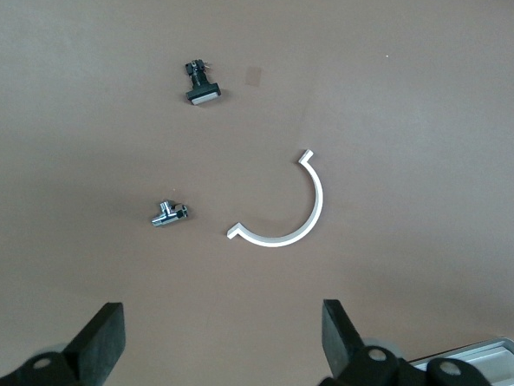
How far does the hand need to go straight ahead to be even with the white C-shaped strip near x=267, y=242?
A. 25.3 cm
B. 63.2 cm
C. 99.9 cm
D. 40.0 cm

D

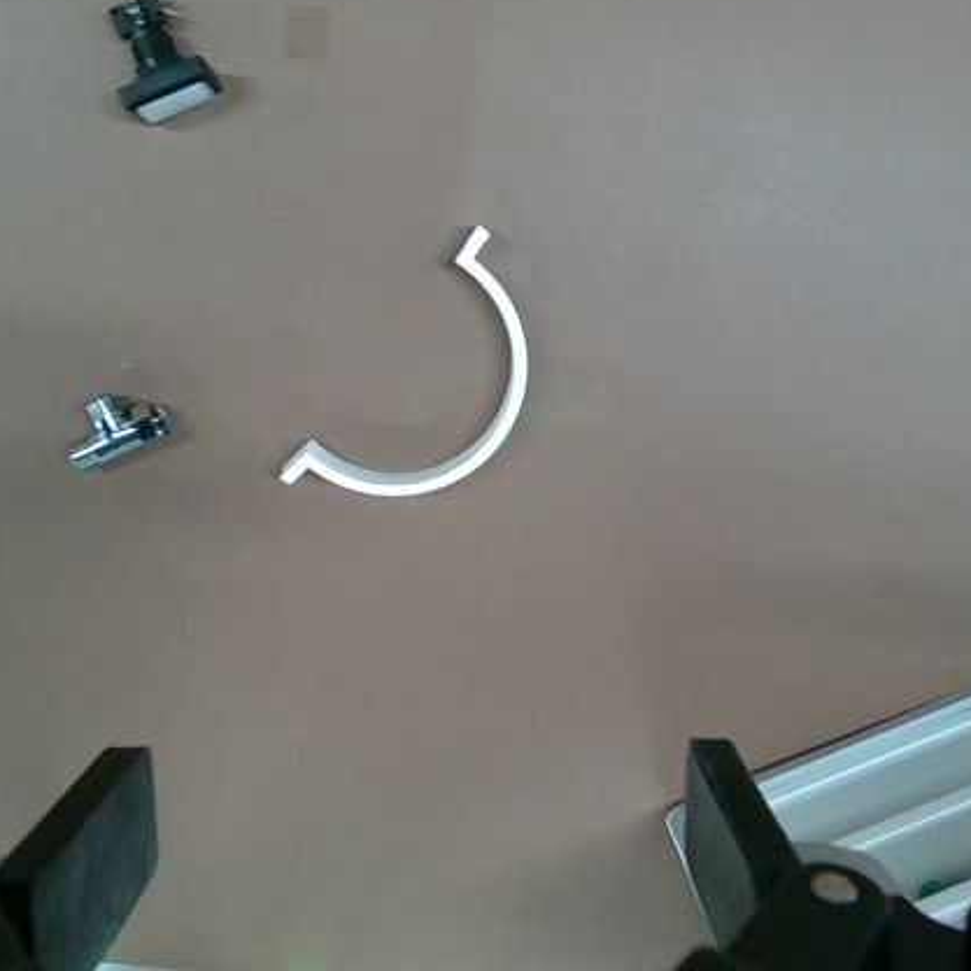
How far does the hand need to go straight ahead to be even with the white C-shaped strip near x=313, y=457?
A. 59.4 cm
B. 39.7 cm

B

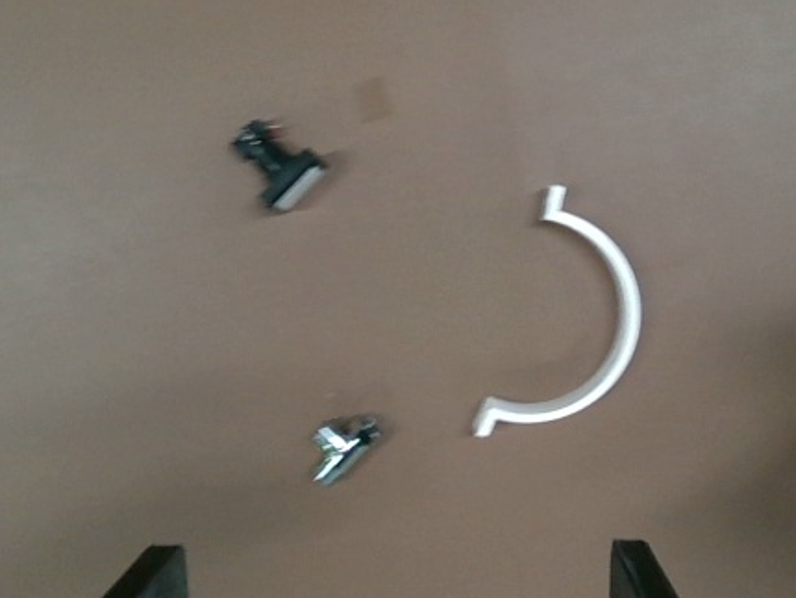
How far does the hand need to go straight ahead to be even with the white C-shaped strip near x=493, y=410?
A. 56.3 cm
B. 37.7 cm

B

